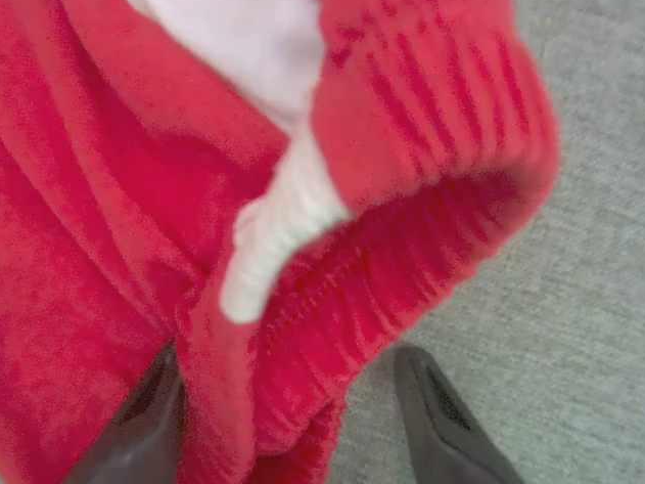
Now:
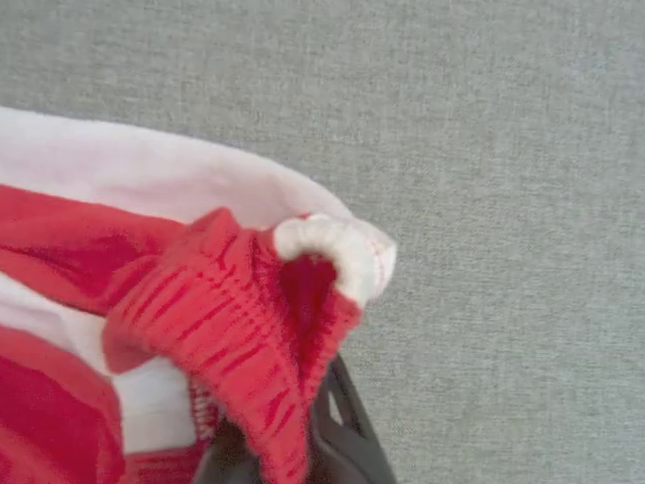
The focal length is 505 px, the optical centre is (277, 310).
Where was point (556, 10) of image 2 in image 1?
out of view
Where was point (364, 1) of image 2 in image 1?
out of view
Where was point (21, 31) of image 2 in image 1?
out of view
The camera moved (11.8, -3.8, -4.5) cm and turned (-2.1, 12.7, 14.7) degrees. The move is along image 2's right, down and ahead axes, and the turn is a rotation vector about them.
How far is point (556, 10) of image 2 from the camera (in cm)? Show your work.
Match in image 1: out of view, so can't triangulate
Depth by eye ≈ 16.5 cm
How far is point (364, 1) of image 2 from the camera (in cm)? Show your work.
Match in image 1: out of view, so can't triangulate
Depth by eye ≈ 15.4 cm
